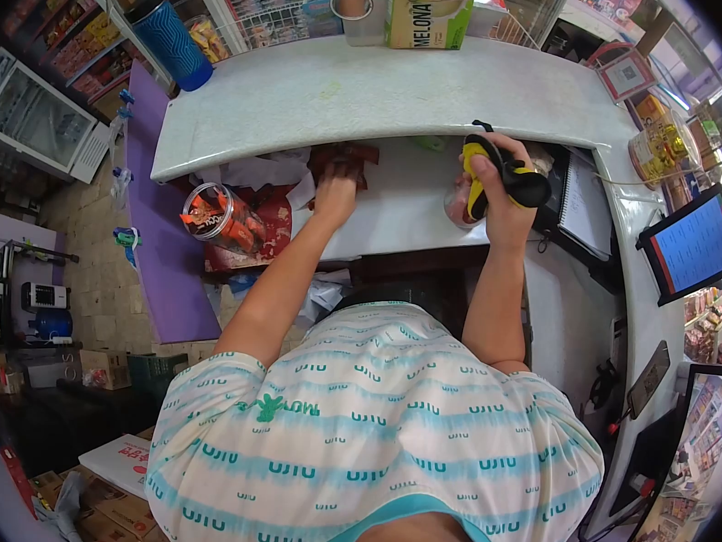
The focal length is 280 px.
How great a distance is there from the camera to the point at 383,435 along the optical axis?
188mm

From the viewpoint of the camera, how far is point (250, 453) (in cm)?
14.9

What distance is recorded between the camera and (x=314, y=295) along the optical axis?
688 millimetres

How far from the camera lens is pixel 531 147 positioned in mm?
427

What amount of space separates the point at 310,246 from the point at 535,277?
1.558ft

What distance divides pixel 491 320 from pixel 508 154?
0.661ft

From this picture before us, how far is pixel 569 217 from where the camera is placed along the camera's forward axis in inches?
16.85

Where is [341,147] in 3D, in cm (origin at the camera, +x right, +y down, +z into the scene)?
(-4.0, -26.5, 56.0)

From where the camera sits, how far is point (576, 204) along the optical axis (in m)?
0.432

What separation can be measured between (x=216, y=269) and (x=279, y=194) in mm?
220

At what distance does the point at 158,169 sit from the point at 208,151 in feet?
0.364

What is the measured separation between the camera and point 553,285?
53.1cm

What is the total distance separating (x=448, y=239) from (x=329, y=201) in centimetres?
25.0

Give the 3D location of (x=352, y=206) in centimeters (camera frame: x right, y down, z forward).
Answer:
(-1.5, -11.5, 49.7)

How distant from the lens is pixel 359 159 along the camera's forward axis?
1.880 ft

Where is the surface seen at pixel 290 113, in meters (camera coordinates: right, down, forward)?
(-0.106, -0.245, 0.377)

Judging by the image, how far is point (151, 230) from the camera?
1.401 feet

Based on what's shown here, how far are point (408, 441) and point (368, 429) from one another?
0.109 ft
